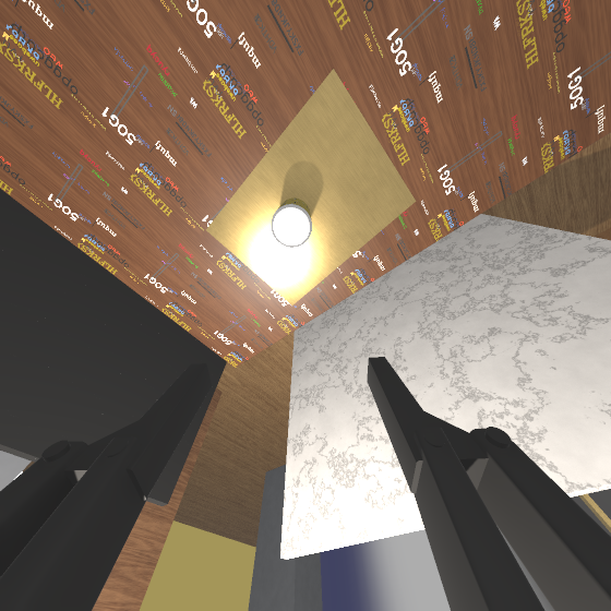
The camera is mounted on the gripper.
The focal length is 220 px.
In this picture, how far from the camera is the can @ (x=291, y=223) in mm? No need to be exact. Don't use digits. three hundred forty millimetres
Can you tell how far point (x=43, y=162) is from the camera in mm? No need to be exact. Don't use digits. three hundred ninety-nine millimetres
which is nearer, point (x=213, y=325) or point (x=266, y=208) point (x=266, y=208)
